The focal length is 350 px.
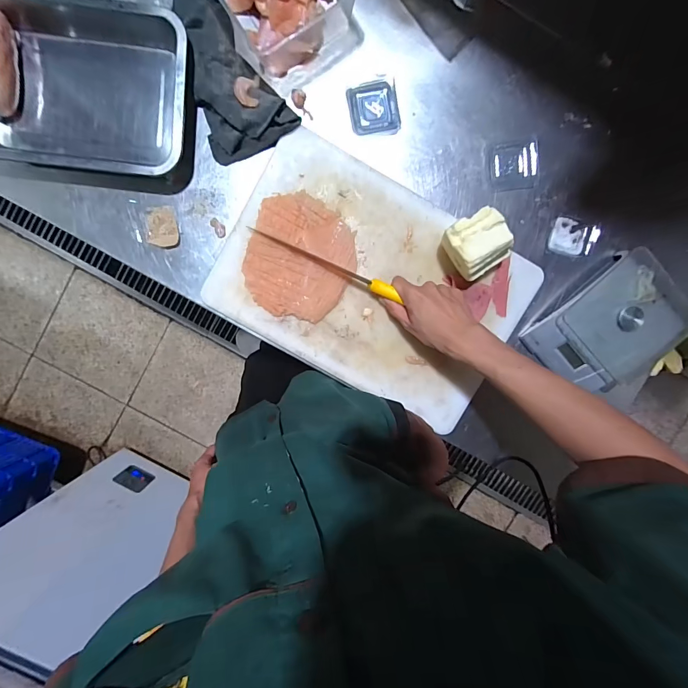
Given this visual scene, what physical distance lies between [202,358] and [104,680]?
1.271 m

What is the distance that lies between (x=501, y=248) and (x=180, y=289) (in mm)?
472

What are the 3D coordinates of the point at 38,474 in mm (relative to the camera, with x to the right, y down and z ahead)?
(-1010, 431, 1171)

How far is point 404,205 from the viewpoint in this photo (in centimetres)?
52.6

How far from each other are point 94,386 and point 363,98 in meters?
1.472

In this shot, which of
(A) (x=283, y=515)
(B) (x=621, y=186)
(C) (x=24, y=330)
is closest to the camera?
(A) (x=283, y=515)

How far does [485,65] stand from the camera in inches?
20.45

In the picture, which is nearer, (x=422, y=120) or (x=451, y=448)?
(x=422, y=120)

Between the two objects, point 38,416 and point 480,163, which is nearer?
point 480,163

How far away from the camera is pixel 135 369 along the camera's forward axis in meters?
1.424

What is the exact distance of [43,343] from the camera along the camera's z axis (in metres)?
1.413

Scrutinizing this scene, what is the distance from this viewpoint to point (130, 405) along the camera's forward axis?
4.718 ft

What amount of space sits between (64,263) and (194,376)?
2.154 ft

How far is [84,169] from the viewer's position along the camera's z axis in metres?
0.495

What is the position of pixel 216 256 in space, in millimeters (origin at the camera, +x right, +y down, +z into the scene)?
(-197, -135, 546)

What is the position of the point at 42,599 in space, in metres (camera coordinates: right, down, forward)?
(-0.683, 0.578, 0.802)

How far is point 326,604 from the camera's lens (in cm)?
20.4

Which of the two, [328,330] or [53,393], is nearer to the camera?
[328,330]

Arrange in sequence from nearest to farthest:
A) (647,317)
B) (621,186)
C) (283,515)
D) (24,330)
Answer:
(283,515), (647,317), (621,186), (24,330)

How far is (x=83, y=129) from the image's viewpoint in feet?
1.733

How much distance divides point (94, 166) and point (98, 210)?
0.067m

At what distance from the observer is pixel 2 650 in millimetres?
670

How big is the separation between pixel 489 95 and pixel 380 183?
0.675ft
